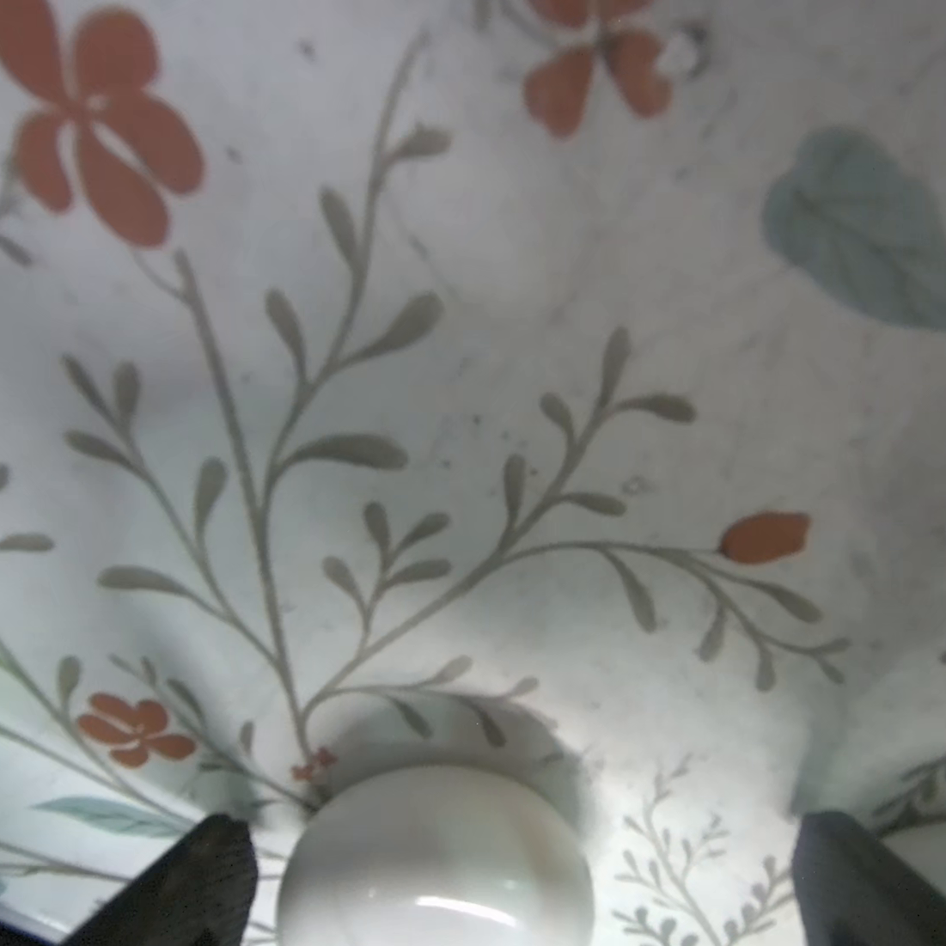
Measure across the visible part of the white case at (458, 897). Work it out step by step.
True size ≈ 4.8 cm
Edge pixels: (278, 897), (592, 897)
Apparent size = 592 − 278 = 314 px
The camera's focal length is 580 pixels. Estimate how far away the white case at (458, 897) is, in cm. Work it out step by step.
Depth = focal length × true size / apparent size = 580 × 4.8 / 314 = 8.9 cm
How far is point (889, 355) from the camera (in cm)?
6.3
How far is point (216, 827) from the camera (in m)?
0.088
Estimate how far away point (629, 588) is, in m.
0.077
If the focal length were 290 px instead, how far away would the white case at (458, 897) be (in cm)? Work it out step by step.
Depth = focal length × true size / apparent size = 290 × 4.8 / 314 = 4.4 cm
